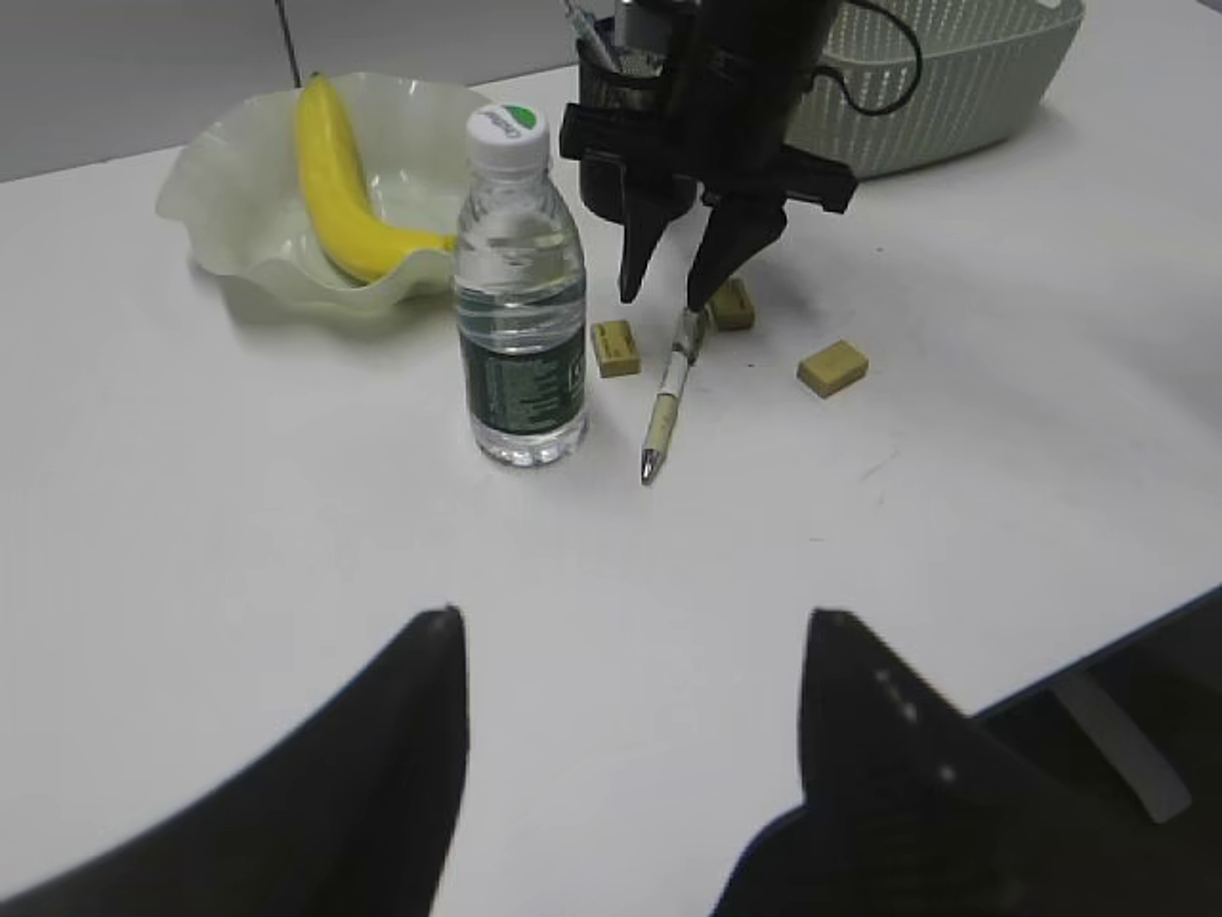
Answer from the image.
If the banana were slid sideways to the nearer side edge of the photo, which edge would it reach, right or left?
left
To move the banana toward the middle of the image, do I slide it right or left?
right
